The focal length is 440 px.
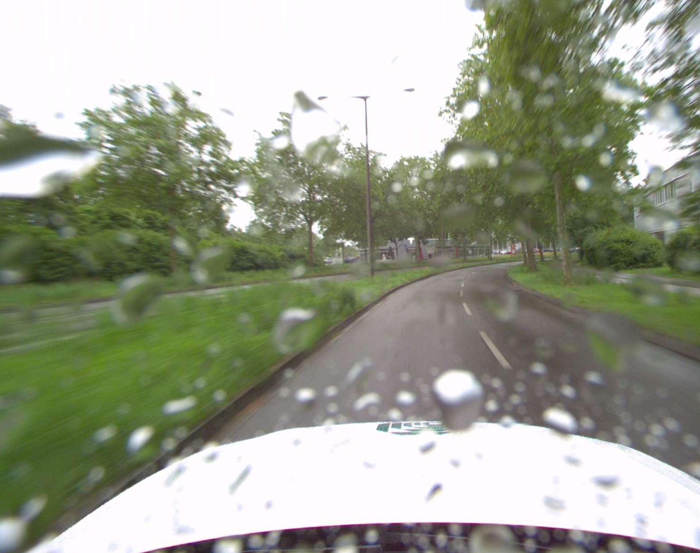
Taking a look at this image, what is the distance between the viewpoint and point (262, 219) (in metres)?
38.0

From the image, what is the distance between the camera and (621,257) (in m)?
29.9

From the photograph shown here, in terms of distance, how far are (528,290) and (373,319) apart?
10.8 meters

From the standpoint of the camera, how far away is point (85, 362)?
18.5ft

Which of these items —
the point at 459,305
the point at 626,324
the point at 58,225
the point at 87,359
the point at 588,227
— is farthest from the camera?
the point at 588,227

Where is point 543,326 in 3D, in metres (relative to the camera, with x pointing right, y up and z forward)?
(4.41, -1.12, 9.56)

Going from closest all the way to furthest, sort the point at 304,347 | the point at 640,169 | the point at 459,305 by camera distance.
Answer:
the point at 304,347 → the point at 459,305 → the point at 640,169

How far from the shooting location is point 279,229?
38.2 metres

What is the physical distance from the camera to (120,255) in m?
30.9

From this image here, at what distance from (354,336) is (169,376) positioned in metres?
4.61

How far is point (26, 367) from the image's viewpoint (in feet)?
17.1

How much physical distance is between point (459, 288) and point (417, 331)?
14002 mm

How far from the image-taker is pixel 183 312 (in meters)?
8.38

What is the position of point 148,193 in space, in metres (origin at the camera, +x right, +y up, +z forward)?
(-11.66, 4.86, 27.66)

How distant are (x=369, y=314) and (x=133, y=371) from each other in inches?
319

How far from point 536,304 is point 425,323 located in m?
5.92

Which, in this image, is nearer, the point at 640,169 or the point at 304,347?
the point at 304,347

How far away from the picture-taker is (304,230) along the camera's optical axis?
47.4 m

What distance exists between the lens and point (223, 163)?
80.7 feet

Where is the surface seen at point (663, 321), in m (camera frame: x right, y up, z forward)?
(6.21, -0.89, 8.01)

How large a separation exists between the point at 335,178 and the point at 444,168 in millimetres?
10426

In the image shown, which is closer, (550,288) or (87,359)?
(87,359)

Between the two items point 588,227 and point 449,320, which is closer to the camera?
point 449,320
